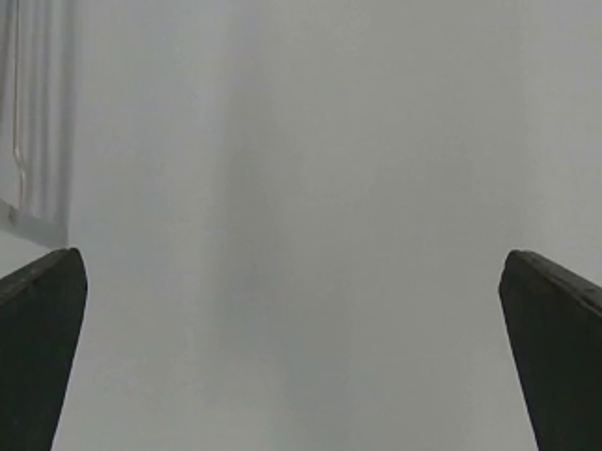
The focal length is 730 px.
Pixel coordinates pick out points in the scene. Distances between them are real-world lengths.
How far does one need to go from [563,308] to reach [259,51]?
0.999 feet

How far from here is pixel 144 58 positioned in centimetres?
39.6

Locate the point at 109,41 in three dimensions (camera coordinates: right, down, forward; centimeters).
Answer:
(-10.8, -10.3, 39.8)

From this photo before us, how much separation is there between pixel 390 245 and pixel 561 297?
0.255 metres

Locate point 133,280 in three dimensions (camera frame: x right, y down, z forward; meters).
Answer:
(-0.088, 0.027, 0.376)

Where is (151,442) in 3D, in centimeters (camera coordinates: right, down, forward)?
(-7.4, 10.5, 36.3)

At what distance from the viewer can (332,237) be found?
14.80 inches

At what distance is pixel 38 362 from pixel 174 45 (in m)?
0.299

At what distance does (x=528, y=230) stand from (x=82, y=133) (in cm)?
24.1

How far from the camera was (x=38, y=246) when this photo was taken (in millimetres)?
382

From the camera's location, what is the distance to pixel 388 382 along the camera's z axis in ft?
1.193

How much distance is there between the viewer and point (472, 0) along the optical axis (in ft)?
1.297

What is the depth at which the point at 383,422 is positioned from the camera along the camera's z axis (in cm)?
36.0

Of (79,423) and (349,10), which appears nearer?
(79,423)

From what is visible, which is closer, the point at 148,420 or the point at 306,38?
the point at 148,420

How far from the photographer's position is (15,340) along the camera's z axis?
11.6cm

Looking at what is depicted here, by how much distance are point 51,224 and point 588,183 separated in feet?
0.918

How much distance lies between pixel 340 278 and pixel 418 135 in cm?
8.6

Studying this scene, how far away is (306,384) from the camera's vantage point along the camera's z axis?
1.197 feet

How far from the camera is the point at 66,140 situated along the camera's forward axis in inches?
15.38
